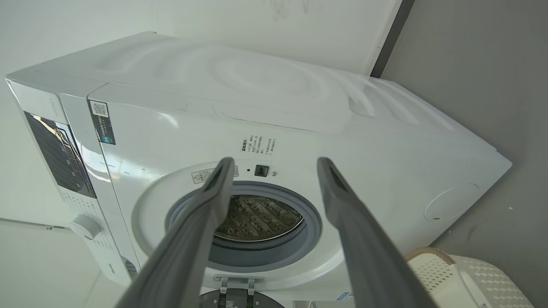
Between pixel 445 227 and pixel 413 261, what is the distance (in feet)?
0.426

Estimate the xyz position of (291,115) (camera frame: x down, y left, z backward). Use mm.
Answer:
(-58, -29, -339)

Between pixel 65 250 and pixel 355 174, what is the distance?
1.555 m

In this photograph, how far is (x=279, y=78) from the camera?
0.502 m

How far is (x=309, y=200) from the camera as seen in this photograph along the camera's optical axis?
422 mm

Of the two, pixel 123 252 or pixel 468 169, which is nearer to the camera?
pixel 468 169

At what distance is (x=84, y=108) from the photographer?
0.894 feet

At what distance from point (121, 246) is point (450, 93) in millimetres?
908

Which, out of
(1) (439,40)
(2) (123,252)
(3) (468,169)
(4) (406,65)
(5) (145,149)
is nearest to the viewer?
(5) (145,149)

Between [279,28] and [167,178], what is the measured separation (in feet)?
2.195

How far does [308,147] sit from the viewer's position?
1.058 feet

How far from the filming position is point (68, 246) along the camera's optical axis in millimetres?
1116

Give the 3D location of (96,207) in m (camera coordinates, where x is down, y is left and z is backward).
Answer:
(0.104, 0.335, -0.390)

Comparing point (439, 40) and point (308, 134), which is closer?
point (308, 134)

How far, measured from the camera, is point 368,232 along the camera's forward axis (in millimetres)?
70

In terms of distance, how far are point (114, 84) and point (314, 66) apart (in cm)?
60.0

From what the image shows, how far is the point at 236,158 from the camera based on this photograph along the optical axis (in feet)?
1.072

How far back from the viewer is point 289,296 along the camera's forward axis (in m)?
0.639

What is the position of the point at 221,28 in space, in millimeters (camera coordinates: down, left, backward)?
(-448, 184, -757)

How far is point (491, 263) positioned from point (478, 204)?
118 mm

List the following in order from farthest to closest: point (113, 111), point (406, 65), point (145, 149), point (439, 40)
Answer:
point (406, 65)
point (439, 40)
point (145, 149)
point (113, 111)

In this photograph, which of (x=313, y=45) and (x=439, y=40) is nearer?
(x=439, y=40)

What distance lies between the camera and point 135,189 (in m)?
0.357
